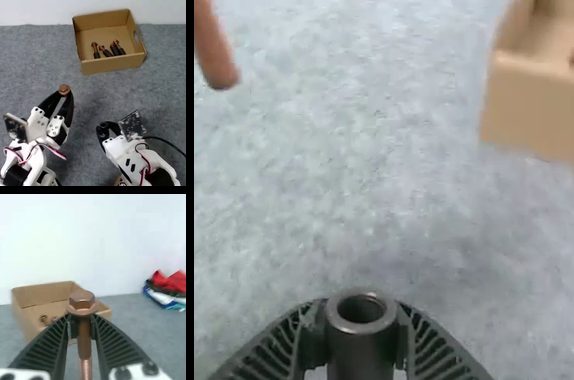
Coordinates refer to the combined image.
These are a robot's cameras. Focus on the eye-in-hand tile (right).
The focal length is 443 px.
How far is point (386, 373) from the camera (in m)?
0.13
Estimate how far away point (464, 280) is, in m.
0.27
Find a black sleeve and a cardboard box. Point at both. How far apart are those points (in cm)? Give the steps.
Black sleeve: at (359, 354), depth ≈ 11.8 cm
Cardboard box: at (573, 127), depth ≈ 29.3 cm
Gap in the image plane ≈ 16.6 cm
Depth gap = 29.3 - 11.8 = 17.5 cm
Total distance = √(gap in the image plane² + depth gap²) = √(16.6² + 17.5²) = 24.1 cm
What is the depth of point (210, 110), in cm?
36.1
